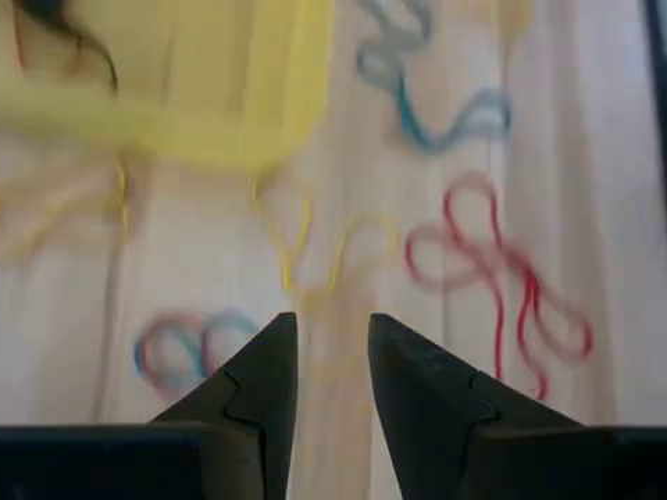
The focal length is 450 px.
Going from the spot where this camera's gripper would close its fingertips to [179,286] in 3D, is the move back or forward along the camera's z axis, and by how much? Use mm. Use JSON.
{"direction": "forward", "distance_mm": 119}

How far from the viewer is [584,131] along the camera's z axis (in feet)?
1.132

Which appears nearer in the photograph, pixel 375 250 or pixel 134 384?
pixel 134 384

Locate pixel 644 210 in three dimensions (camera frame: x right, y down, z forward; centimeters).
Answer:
(22.6, -2.9, 34.7)

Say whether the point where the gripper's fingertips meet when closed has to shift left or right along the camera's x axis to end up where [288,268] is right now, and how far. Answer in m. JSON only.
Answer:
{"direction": "left", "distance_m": 0.026}

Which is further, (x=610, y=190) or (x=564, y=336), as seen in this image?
(x=610, y=190)

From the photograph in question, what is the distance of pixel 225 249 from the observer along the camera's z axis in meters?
0.241

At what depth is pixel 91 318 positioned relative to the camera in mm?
212

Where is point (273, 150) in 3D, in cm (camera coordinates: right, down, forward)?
(-3.6, -5.8, 26.2)

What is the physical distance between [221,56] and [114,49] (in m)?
0.060

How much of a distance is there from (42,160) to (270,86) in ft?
0.438

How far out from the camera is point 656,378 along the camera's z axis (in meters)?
0.318

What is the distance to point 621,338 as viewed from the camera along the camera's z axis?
1.036ft

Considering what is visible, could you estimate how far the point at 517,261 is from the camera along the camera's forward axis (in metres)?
0.301

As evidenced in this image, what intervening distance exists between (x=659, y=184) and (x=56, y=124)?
41.2 centimetres

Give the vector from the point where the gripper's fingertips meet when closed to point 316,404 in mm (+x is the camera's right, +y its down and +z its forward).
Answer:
(-10, 63, 130)

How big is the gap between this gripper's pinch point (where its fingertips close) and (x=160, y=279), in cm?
14.8

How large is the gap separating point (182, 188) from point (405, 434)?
0.196 meters

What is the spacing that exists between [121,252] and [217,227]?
0.168 feet

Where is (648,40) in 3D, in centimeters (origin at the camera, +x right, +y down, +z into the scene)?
(25.5, -17.0, 38.9)

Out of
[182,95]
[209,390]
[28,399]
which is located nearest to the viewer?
[209,390]

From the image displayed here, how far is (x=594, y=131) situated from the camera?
348mm

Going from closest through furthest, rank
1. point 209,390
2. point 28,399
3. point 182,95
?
point 209,390
point 28,399
point 182,95

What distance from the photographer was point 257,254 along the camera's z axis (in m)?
0.247

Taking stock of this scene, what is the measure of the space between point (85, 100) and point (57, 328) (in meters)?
0.121

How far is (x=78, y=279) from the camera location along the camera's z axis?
0.214 m

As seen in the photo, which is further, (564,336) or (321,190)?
(564,336)
